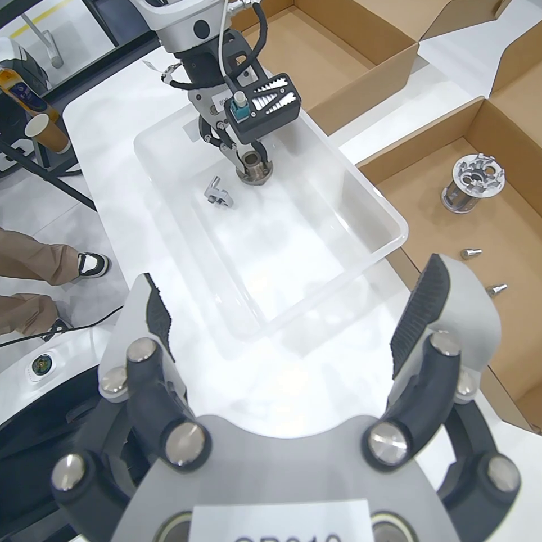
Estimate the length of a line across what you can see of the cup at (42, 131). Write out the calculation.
Physical span ≈ 12.0 cm
Edge pixels: (31, 119), (62, 153)
Apparent span = √((62 − 31)² + (153 − 119)²) = 46 px
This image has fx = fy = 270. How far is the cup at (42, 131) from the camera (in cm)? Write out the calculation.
Depth = focal length × physical span / apparent span = 270 × 12.0 / 46 = 70.4 cm
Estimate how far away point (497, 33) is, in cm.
129.3
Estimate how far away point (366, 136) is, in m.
0.410
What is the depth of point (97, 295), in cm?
106.4
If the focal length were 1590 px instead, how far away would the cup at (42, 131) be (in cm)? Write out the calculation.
Depth = focal length × physical span / apparent span = 1590 × 12.0 / 46 = 414.8 cm
